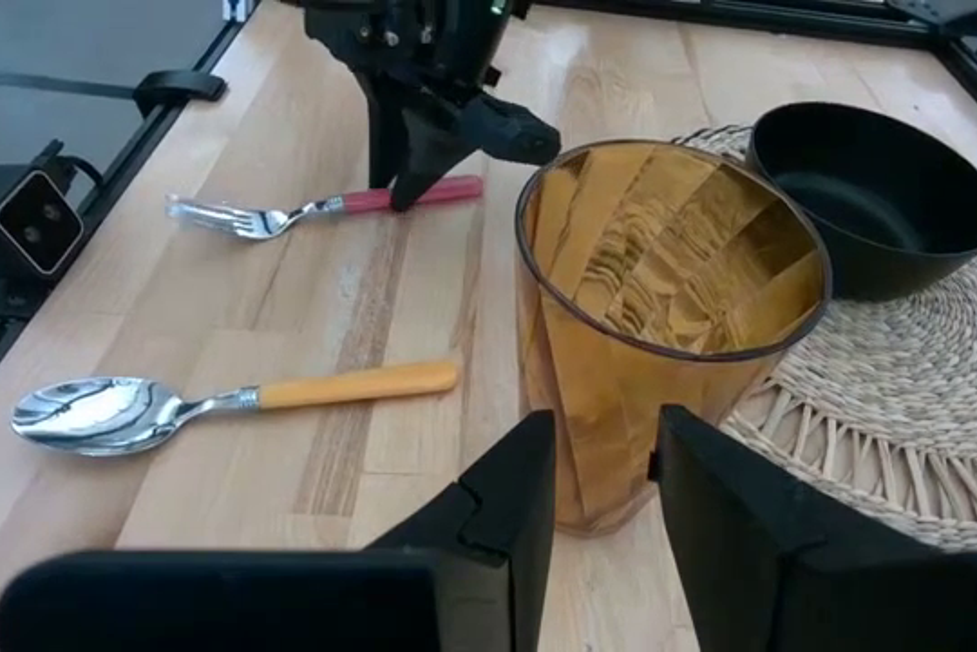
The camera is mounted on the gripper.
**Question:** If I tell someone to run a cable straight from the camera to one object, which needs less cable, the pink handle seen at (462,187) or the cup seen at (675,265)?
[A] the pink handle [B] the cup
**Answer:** [B]

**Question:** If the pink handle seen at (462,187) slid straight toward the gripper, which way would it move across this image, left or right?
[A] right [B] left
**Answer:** [A]

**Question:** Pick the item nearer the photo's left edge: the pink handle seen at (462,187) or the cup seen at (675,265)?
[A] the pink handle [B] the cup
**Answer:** [A]

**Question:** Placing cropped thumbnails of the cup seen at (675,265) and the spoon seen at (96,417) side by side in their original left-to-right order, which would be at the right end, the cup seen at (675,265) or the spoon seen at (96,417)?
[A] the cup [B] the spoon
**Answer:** [A]

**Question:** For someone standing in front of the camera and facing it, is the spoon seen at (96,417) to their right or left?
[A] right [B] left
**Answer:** [A]

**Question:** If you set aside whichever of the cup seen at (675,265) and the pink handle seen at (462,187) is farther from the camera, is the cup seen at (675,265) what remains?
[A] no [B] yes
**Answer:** [B]

